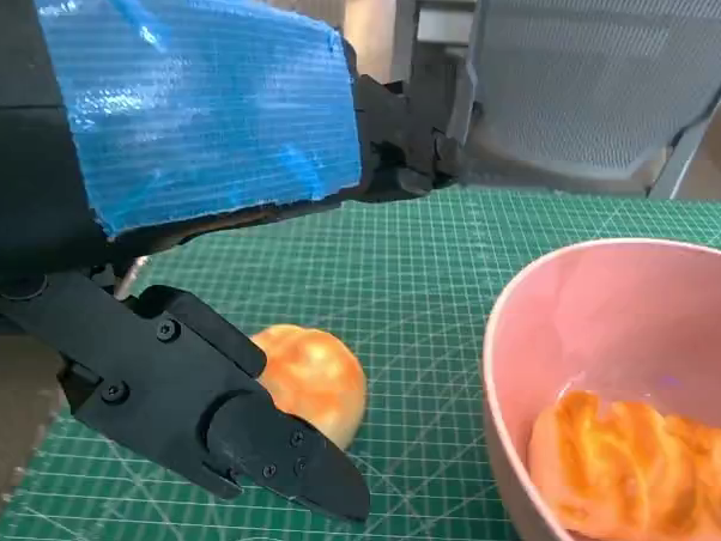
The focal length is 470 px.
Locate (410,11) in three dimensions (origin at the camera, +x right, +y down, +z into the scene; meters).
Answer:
(0.112, -0.586, 1.062)

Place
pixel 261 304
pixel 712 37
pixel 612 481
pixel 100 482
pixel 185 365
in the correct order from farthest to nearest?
pixel 712 37
pixel 261 304
pixel 100 482
pixel 612 481
pixel 185 365

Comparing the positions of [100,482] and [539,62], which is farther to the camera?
[539,62]

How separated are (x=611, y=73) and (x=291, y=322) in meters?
0.832

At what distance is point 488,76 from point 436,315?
77.5 centimetres

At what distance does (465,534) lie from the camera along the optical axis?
222 millimetres

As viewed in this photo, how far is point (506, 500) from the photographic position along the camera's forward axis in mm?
178

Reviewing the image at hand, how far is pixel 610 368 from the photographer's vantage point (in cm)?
27.2

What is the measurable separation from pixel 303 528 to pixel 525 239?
0.282m

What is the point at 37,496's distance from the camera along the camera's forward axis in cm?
22.5

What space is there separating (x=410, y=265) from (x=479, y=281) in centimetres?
5.4

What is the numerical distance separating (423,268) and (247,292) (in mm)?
133

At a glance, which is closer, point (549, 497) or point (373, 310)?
point (549, 497)

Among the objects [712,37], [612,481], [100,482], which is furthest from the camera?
[712,37]

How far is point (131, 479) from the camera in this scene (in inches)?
9.19

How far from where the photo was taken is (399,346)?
305 millimetres

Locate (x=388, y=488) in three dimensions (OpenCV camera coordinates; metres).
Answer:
(0.014, 0.112, 0.237)

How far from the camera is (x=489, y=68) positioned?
3.059 ft

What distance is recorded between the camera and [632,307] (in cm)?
25.8

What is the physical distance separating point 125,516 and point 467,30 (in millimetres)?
1063

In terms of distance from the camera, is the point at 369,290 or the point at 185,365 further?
the point at 369,290

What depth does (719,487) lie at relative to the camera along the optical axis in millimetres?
197

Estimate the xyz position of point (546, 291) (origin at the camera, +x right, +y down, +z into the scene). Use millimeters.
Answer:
(95, 11, 238)
